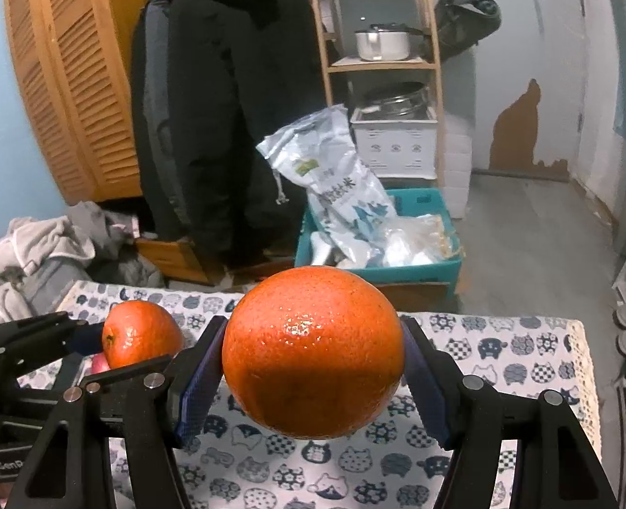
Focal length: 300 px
Q: how much further back is the spot at column 492, row 178 compared to the spot at column 208, row 158
[cm] Roughly is fine. Write numbers in words.
A: Seventy-nine centimetres.
Q: From the camera, how far is the spot at column 531, row 410 (cm)? Roughly is fine. Write numbers in words.
A: Six centimetres.
Q: Range to the spot at column 125, row 465 (cm)? Roughly is fine. Write numbers in words.
A: Thirty centimetres.
Q: Calculate the distance from the spot at column 531, row 410 to the spot at column 492, row 178. [cm] Roughly is fine. Write numbers in words.
A: One hundred sixty-nine centimetres.
